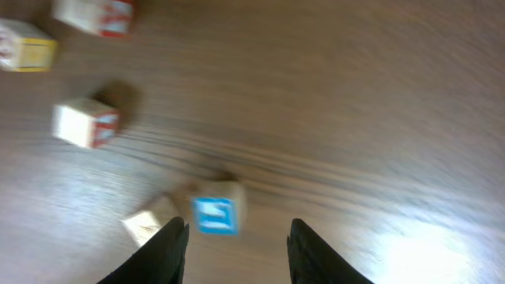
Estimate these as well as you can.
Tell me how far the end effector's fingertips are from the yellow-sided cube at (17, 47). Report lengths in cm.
It's 22.9cm.
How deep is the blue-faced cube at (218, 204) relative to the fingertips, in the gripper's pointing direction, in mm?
I'd say 85mm.
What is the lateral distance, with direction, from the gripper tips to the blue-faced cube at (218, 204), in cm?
Roughly 1.3cm left.
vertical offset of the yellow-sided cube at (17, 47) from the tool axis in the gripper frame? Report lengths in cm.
Move 4.6cm up.
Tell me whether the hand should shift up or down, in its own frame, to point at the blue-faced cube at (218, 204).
Move the gripper down.
